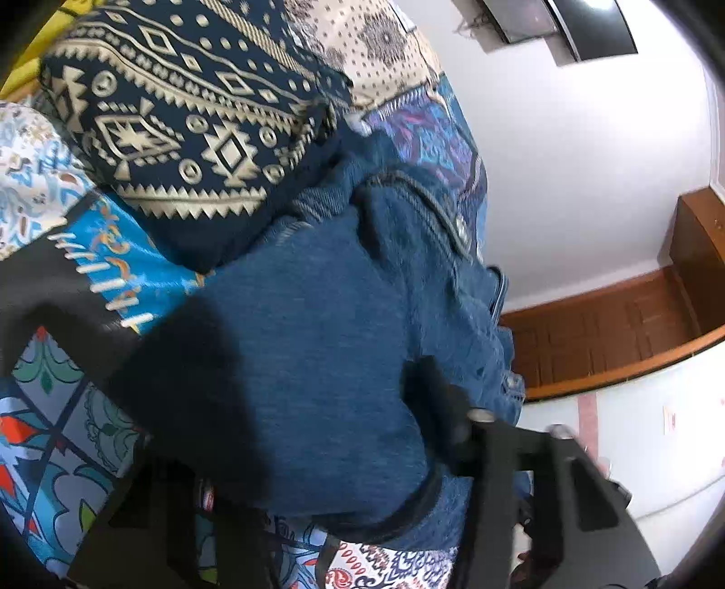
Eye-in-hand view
So how far away from us is the spot at pixel (384, 127) in this picture? Answer in a sentence.
The spot at pixel (384, 127) sits 12.6 in from the camera.
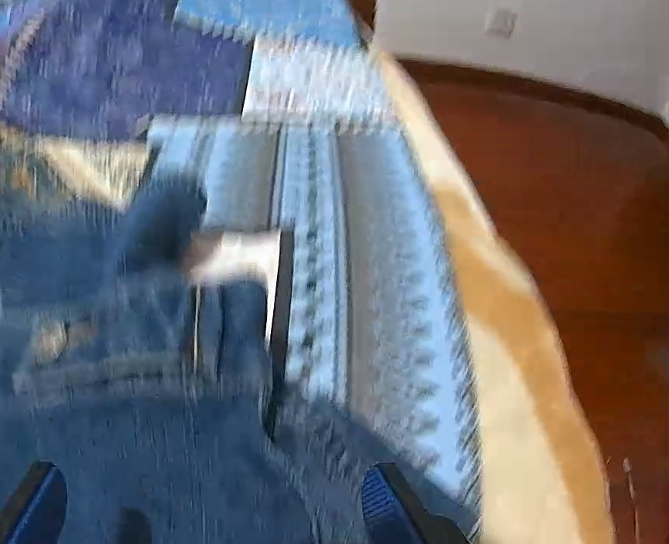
So how far away from us is the spot at pixel (562, 410) in this picture? Answer in a sentence.
The spot at pixel (562, 410) sits 8.2 in from the camera.
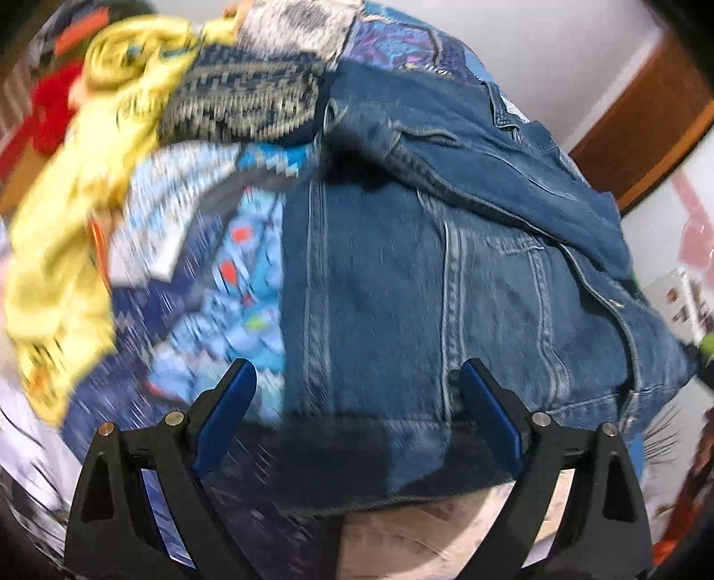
So how far away from us is the spot at pixel (200, 292) in this picture? Answer in a sentence.
The spot at pixel (200, 292) sits 6.8 in from the camera.
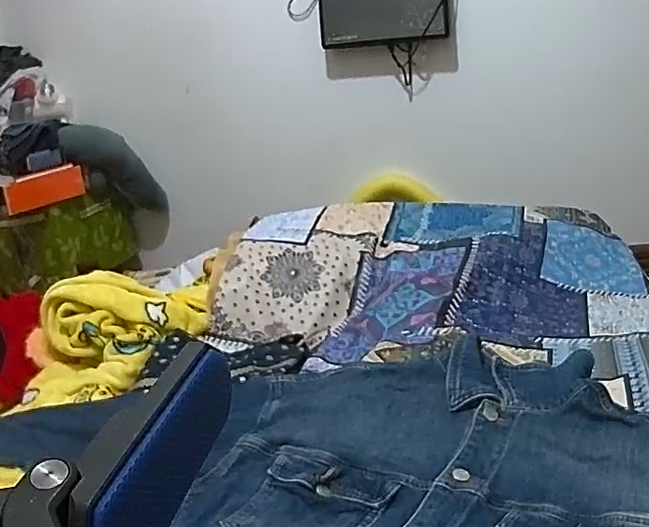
So how far away from us is the spot at pixel (572, 214) in this picture? Answer in a sentence.
The spot at pixel (572, 214) sits 41.7 in from the camera.
